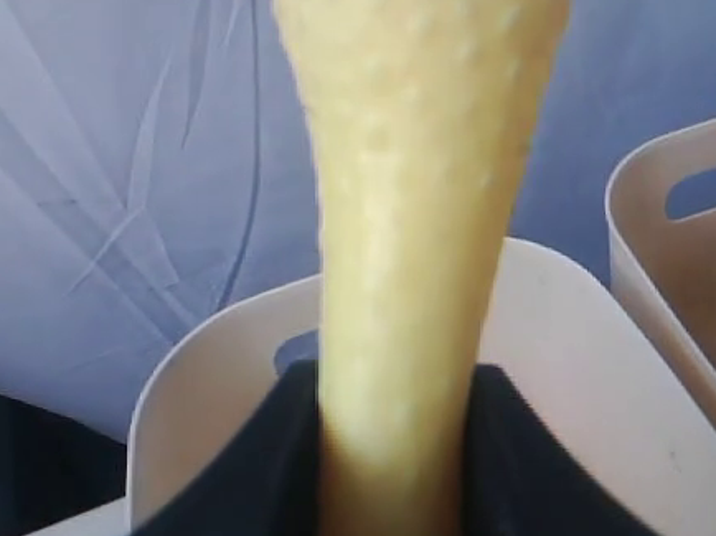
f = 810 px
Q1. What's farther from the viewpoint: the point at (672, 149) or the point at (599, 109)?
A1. The point at (599, 109), it's more distant.

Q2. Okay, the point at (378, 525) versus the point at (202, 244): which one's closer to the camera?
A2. It looks like the point at (378, 525) is nearer.

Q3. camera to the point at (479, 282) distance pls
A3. Looks like 0.097 m.

